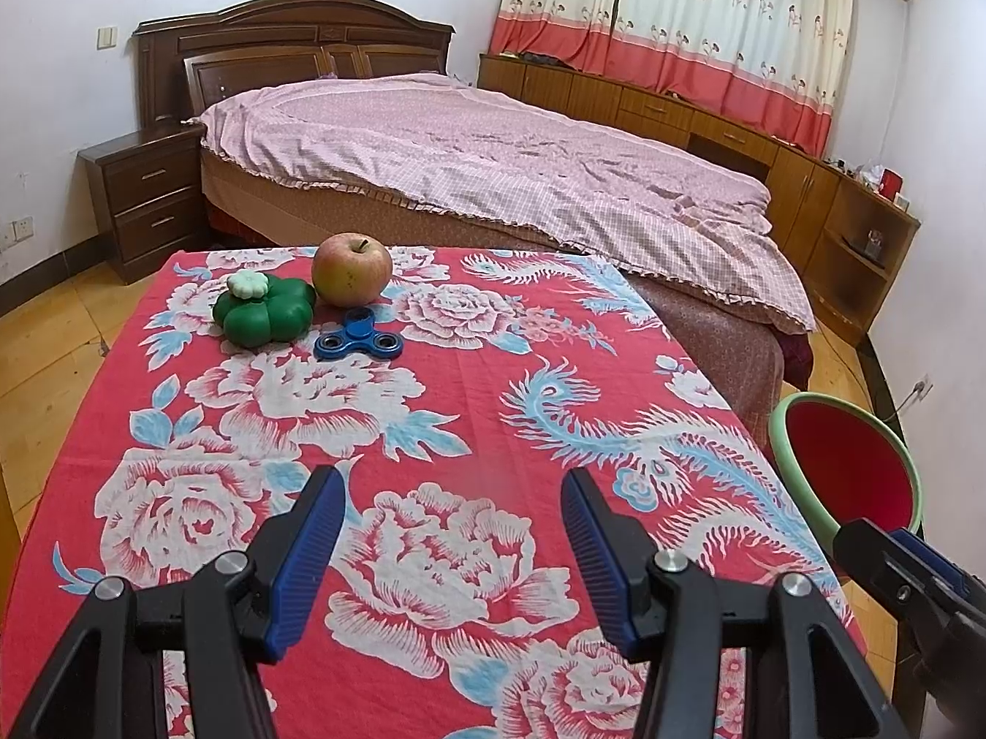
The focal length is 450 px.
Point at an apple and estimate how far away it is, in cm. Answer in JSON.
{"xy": [351, 265], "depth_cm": 36.8}
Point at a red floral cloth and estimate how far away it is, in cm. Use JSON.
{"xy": [453, 681], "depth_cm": 17.8}
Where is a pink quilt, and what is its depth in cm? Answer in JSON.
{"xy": [660, 223], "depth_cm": 81.2}
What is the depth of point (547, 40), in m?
2.69
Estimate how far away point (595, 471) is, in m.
0.29
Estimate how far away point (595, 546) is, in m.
0.09
